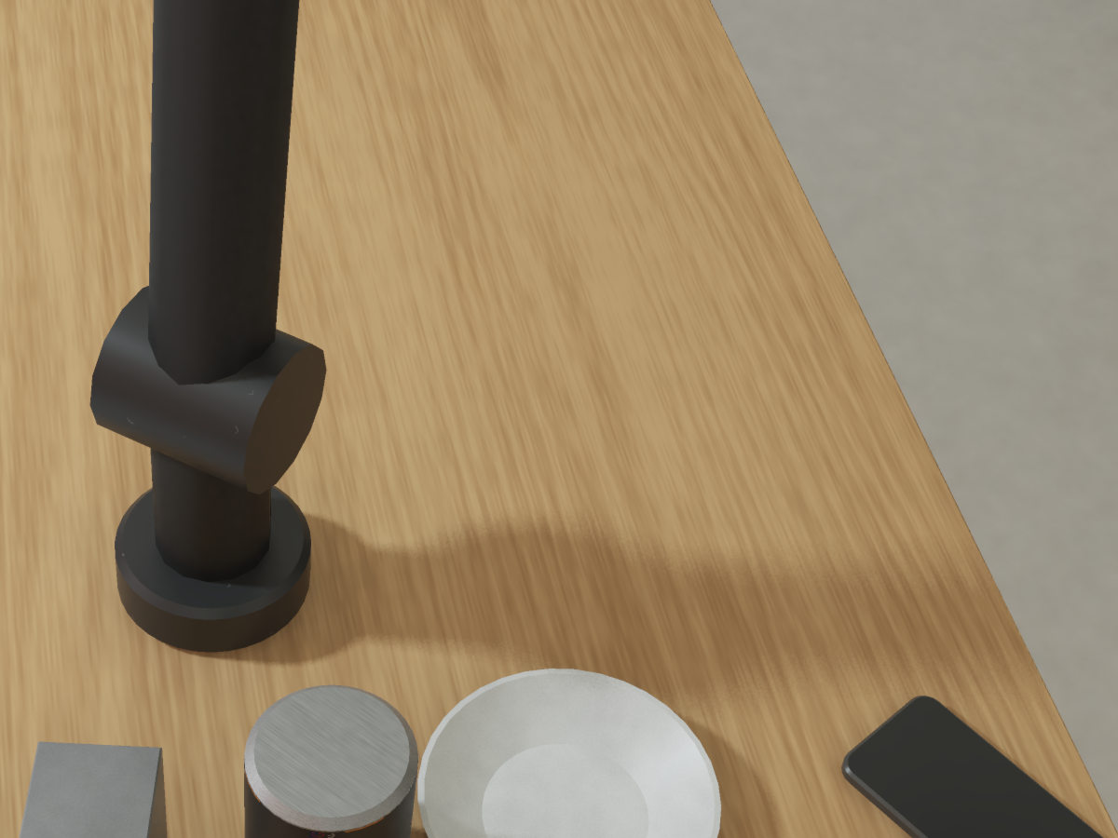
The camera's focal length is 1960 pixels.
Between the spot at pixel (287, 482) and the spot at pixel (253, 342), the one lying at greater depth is the spot at pixel (287, 482).
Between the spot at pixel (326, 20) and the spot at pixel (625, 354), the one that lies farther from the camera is the spot at pixel (326, 20).
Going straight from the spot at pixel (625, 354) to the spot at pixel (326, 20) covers 37.2 cm.
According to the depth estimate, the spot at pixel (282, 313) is 117.3 cm from the camera.
